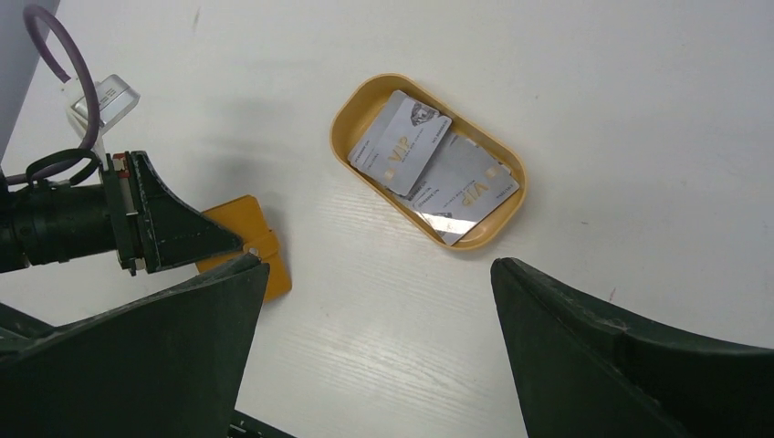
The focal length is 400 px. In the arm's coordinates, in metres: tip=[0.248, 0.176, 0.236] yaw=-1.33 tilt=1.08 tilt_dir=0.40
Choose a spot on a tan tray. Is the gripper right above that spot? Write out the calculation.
Tan tray: pixel (361, 109)
Spot straight below the gripper: (449, 279)
Offset right in the picture ~ -0.081 m
Offset up in the picture ~ 0.170 m
Picture right, in the arm's axes = (cos(yaw), sin(yaw)) = (cos(-1.33), sin(-1.33)) = (0.238, -0.971)
Picture up, in the arm's axes = (-sin(yaw), cos(yaw)) = (0.971, 0.238)
Move = offset right * picture right + offset up * picture up = -0.081 * (0.238, -0.971) + 0.170 * (0.971, 0.238) = (0.146, 0.119) m
Target = tip + move = (0.248, 0.176) + (0.146, 0.119) = (0.394, 0.295) m
Length of the move = sqrt(0.146**2 + 0.119**2) = 0.188 m
Lined up (within 0.02 m)? 0.188 >= 0.02, so no
